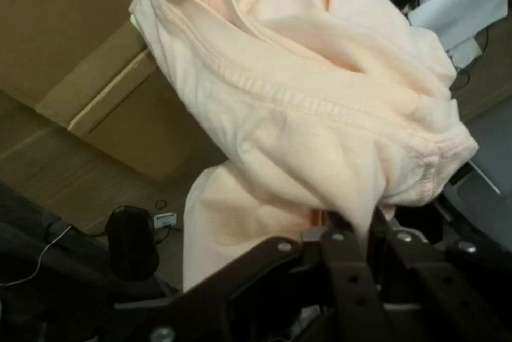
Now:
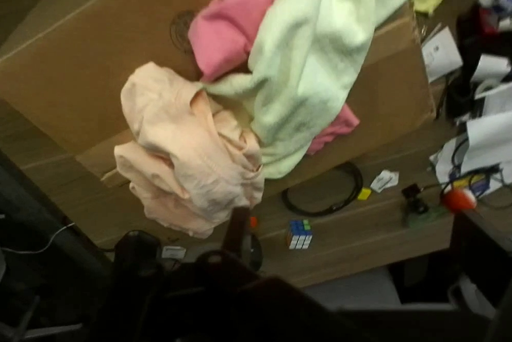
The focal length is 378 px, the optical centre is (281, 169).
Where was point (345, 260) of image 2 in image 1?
hidden
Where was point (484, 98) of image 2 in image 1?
out of view
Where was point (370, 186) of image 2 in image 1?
hidden
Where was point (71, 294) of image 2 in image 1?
[77, 312]
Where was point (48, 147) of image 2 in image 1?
[5, 138]
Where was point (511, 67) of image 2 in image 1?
out of view
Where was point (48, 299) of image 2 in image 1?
[55, 324]
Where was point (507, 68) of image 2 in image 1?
out of view
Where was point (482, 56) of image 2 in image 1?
out of view
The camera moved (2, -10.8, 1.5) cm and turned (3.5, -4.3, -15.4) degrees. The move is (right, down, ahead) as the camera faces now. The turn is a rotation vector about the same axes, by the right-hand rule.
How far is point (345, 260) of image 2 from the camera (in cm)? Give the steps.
In image 1: hidden, so can't triangulate
Estimated depth ~ 128.1 cm
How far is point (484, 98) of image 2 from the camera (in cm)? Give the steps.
In image 1: out of view, so can't triangulate
Estimated depth ~ 84.0 cm
